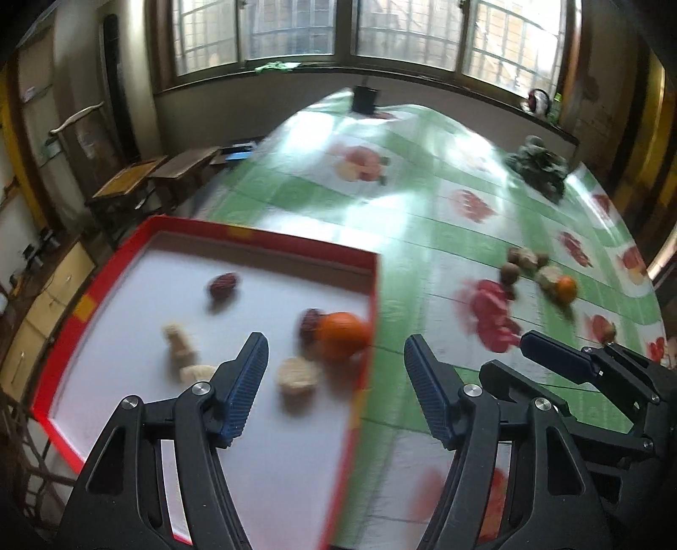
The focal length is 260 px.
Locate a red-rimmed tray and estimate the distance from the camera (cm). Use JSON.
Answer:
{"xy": [372, 296], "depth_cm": 21.0}

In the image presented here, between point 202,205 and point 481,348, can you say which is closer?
point 481,348

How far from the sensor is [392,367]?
0.189m

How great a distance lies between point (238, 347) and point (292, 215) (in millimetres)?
178

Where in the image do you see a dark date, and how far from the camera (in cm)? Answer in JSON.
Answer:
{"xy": [309, 324], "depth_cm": 18.5}

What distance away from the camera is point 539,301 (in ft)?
0.763

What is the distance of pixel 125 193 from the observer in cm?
90.7

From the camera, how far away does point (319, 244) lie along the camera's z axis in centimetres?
23.6

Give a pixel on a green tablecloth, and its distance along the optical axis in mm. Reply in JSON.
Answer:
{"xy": [423, 237], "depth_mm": 293}

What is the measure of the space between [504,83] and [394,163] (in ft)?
4.612

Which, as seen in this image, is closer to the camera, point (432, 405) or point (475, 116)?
point (432, 405)

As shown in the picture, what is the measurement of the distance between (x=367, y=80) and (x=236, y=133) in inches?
33.88

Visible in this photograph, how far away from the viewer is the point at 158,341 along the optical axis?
177 mm

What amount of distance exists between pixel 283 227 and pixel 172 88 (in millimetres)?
1841

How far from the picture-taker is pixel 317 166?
35.3 cm

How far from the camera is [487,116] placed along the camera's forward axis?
98.4 cm

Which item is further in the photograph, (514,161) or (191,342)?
(514,161)

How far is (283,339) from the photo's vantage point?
192 millimetres

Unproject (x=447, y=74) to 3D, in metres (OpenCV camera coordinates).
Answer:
(0.589, -1.068, 0.972)

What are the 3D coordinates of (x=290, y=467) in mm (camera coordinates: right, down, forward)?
(-28, 120, 131)

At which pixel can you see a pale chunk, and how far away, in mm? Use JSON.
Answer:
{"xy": [296, 375], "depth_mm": 159}

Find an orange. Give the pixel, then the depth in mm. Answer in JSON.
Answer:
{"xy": [341, 334], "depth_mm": 165}
